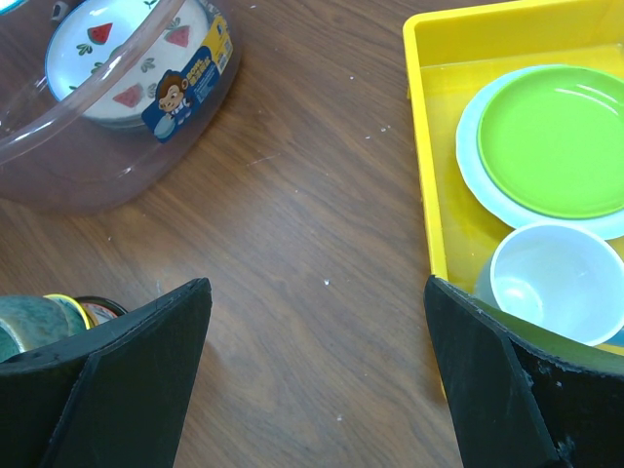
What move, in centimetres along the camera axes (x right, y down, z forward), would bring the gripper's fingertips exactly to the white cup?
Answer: (18.4, 1.0, 14.8)
